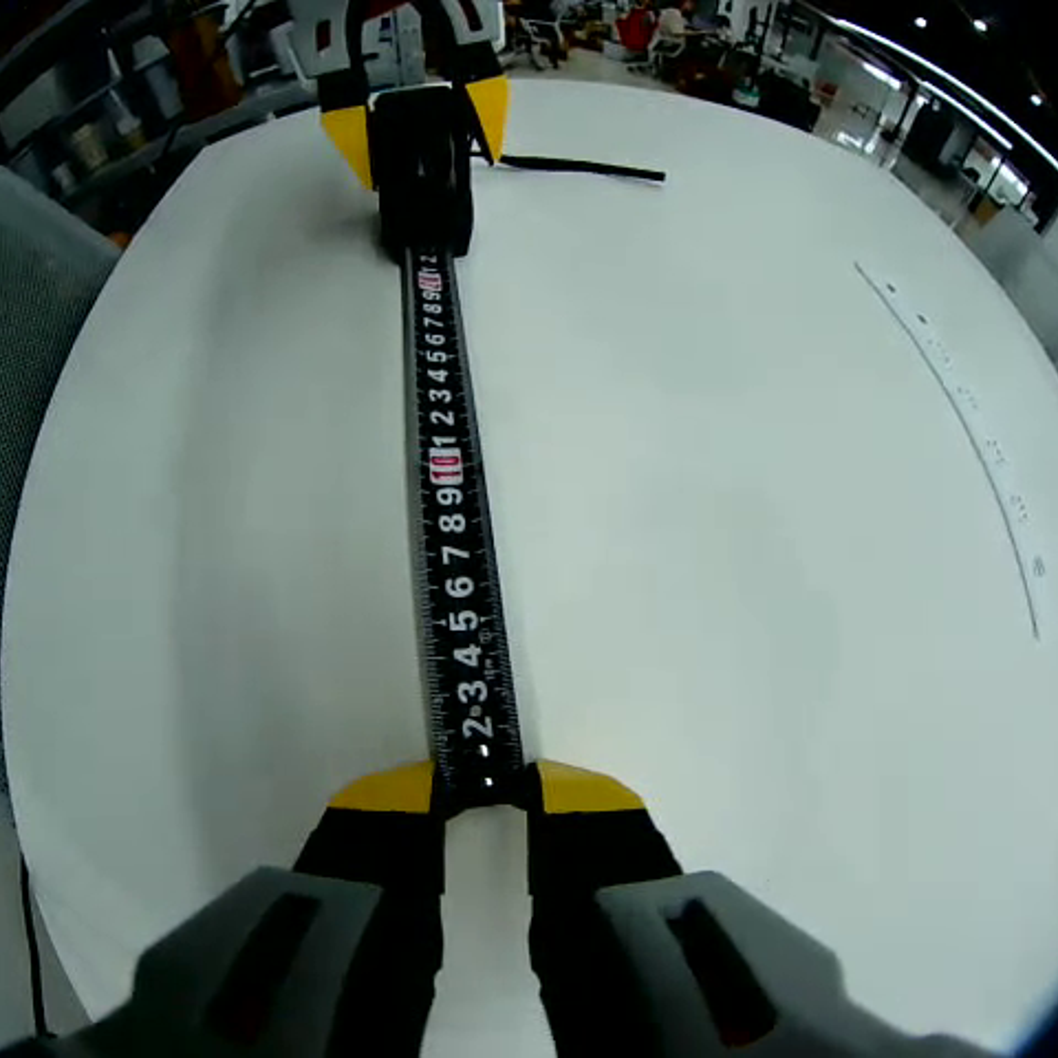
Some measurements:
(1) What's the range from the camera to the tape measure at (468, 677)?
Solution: 4.6 inches
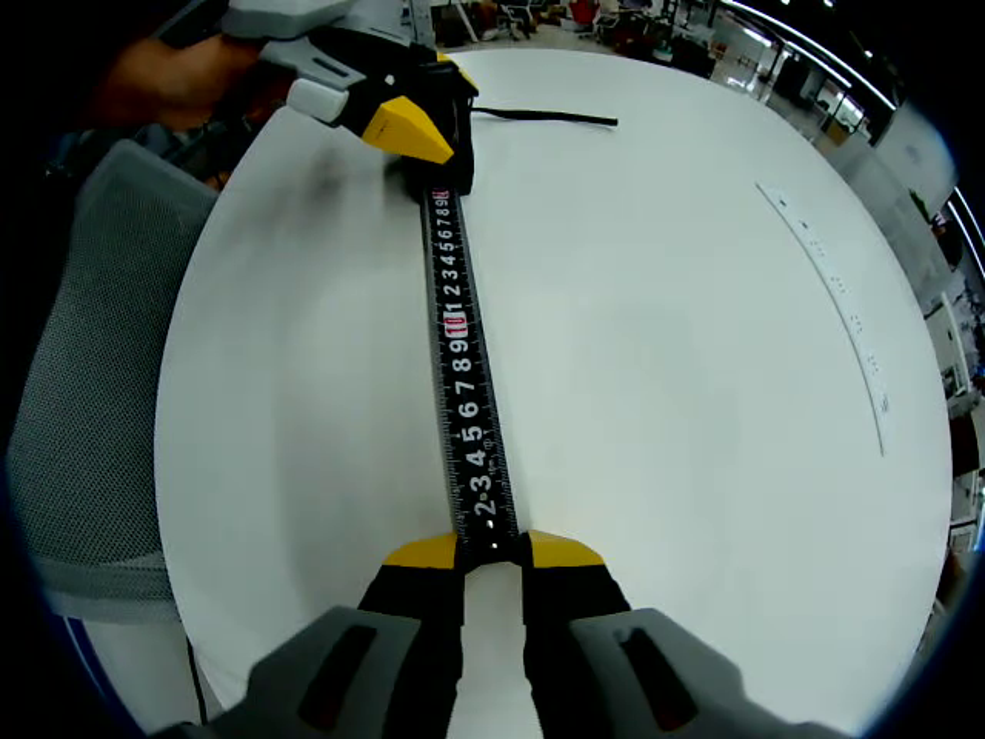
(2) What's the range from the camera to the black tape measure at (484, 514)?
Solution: 4.3 inches
